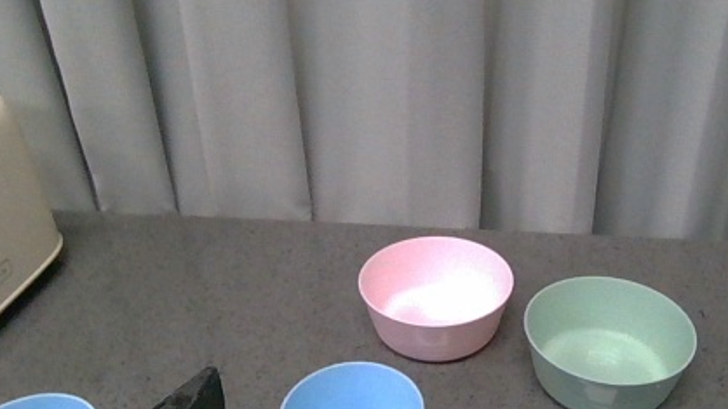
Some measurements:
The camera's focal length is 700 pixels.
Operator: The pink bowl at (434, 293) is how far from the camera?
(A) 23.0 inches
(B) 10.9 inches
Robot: A
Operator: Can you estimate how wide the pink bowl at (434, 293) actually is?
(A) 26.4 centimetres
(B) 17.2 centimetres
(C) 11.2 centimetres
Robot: C
